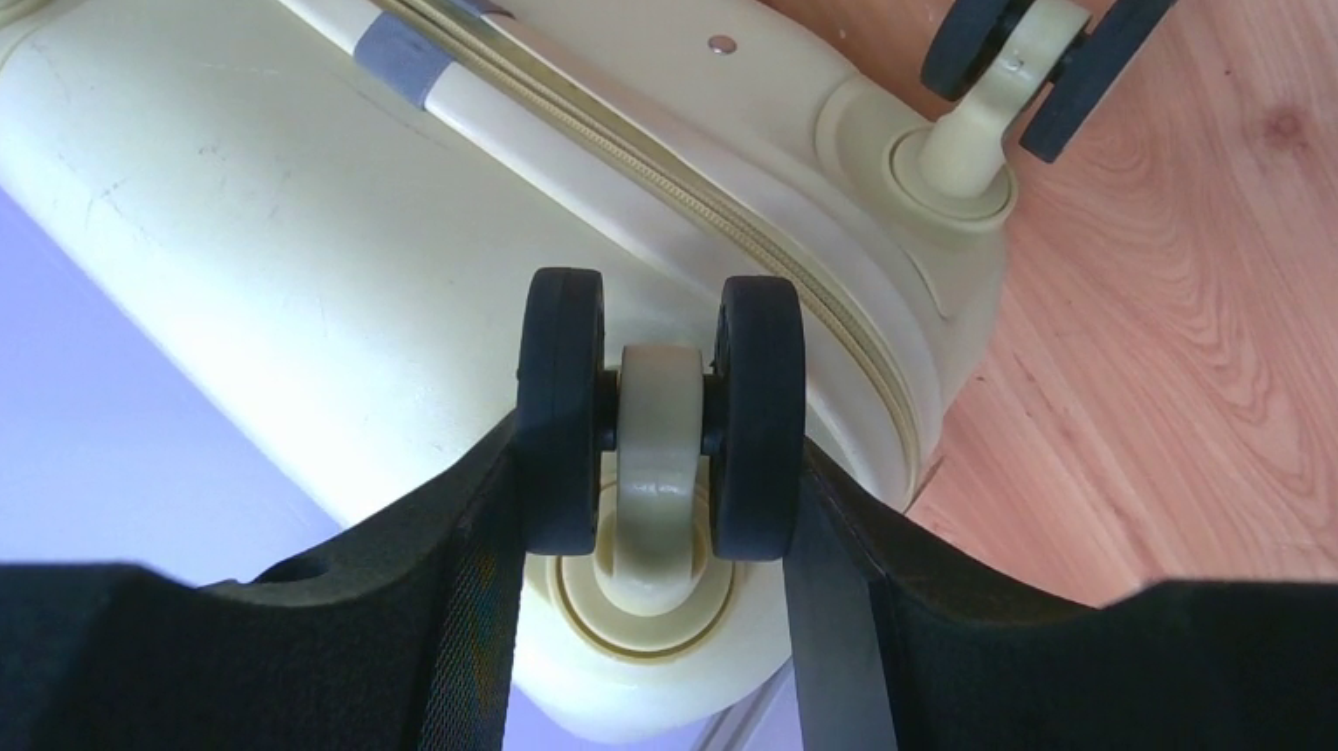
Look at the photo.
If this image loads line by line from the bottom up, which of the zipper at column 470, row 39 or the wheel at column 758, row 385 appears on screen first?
The wheel.
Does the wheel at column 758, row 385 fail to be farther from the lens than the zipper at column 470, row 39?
Yes.
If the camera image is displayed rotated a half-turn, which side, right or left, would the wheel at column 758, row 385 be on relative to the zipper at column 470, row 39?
Left.
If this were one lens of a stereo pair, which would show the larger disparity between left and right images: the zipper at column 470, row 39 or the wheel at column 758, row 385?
The wheel.
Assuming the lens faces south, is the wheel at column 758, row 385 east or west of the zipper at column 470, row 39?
West.
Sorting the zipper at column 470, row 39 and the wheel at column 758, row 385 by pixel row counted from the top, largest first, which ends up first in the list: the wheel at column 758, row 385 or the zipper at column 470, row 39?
The wheel.
